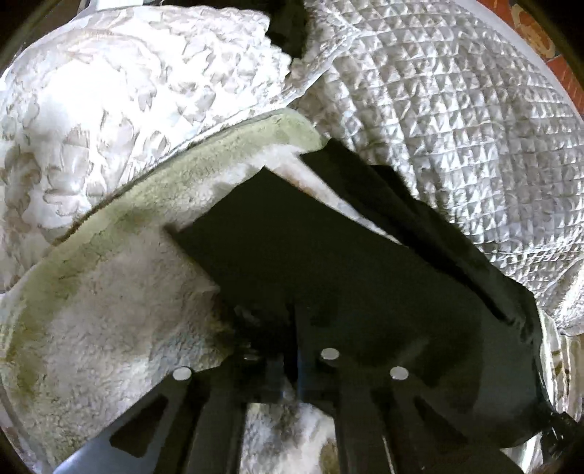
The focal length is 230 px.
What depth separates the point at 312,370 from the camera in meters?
0.075

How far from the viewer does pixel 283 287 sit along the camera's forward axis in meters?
0.139

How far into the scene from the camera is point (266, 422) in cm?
8.7

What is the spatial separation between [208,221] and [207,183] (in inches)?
1.49

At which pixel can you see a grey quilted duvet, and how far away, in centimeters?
(456, 119), 25.4 centimeters

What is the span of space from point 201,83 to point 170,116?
4.7 centimetres

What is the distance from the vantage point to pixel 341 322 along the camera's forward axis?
140mm

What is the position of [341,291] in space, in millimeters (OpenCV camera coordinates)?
(37, 29, 152)

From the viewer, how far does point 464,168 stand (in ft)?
0.940

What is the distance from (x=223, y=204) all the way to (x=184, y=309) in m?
0.082

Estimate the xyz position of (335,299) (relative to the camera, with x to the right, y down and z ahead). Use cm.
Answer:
(3.2, 3.4, 14.8)

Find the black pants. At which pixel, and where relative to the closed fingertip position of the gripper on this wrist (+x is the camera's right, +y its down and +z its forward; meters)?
[365,276], offset (0.061, -0.014, 0.037)

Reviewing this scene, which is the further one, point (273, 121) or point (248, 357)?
point (273, 121)

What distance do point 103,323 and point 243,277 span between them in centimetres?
8.9

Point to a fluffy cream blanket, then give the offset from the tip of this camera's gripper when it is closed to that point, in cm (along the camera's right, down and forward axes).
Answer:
(103,313), offset (-9.7, -0.1, -4.6)

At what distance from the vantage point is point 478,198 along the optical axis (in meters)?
0.298

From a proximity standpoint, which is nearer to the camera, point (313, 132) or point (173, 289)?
point (173, 289)

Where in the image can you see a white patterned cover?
(91,91)

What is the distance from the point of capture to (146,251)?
116 millimetres

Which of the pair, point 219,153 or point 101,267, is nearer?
point 101,267

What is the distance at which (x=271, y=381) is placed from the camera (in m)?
0.071
